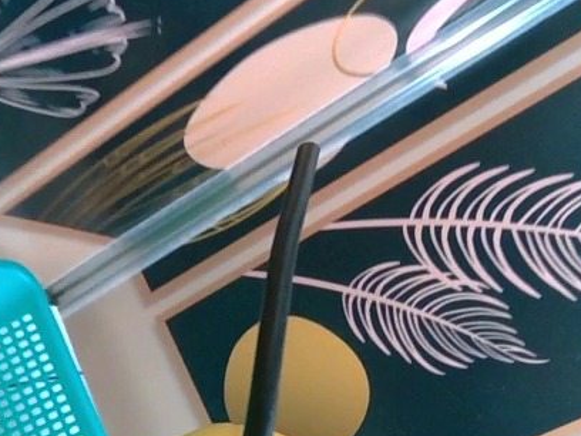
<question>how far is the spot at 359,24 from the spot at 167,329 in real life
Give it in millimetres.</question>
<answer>440 mm.</answer>
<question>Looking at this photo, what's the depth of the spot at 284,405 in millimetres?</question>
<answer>680 mm.</answer>
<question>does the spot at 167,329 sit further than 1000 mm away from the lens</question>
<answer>Nope.</answer>
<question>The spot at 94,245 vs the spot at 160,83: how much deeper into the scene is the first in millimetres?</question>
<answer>239 mm.</answer>
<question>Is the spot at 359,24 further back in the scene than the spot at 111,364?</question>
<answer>Nope.</answer>
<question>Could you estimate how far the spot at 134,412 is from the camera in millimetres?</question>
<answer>723 mm.</answer>
